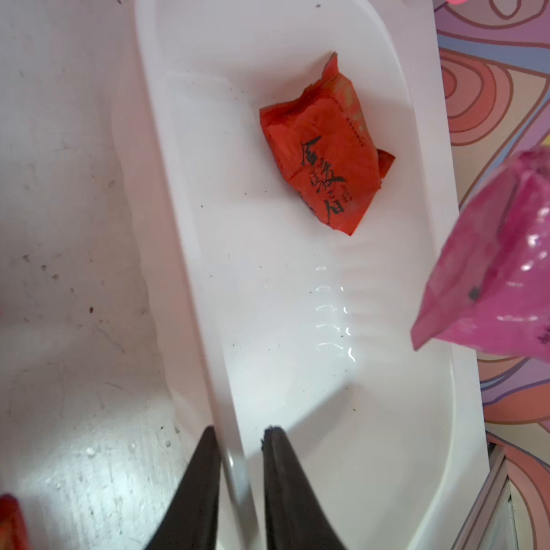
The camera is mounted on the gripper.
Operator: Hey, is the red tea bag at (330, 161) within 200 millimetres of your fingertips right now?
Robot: yep
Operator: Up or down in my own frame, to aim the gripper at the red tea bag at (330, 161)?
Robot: up
